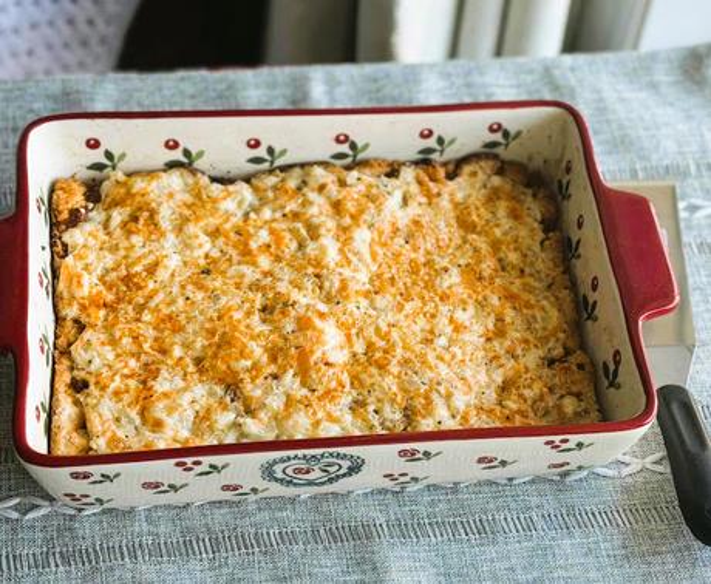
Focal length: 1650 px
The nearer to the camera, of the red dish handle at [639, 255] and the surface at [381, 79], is the red dish handle at [639, 255].
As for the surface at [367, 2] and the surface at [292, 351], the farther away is the surface at [367, 2].
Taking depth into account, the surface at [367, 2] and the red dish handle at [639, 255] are 43.6 centimetres apart.
